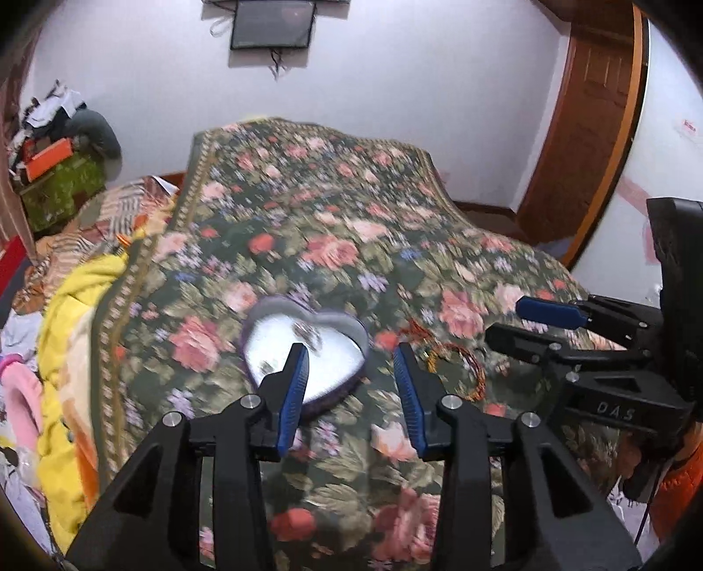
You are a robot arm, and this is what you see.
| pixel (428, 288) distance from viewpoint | 0.287 m |
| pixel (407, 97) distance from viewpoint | 1.313 m |
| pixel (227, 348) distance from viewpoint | 0.207 m |
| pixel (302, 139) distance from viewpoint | 0.722 m |
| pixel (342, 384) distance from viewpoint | 0.177 m |
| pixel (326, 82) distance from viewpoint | 1.160 m |
